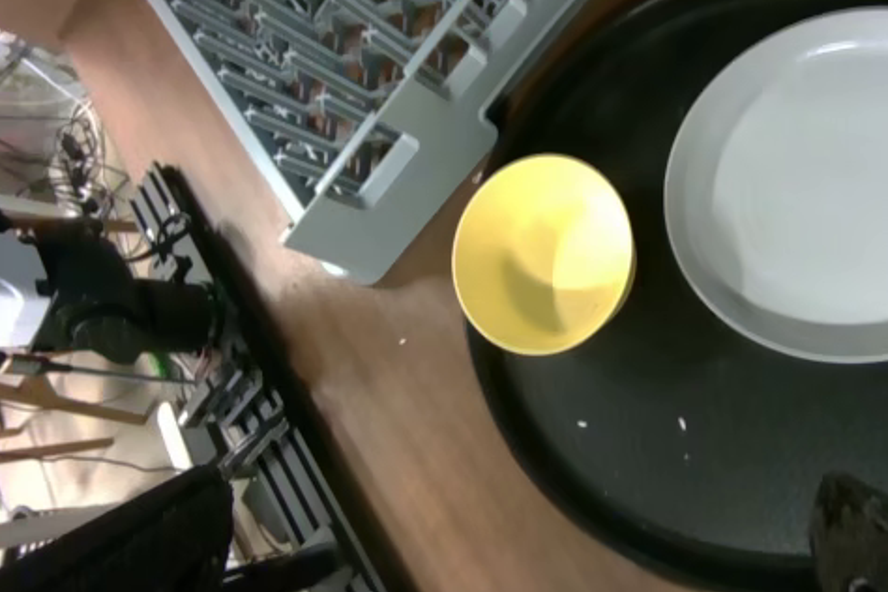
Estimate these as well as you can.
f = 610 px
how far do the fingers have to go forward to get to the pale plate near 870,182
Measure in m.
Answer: 0.248 meters.
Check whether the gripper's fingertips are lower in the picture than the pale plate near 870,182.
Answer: Yes.
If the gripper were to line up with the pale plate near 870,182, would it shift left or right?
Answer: Right.
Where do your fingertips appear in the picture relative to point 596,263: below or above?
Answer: Below.
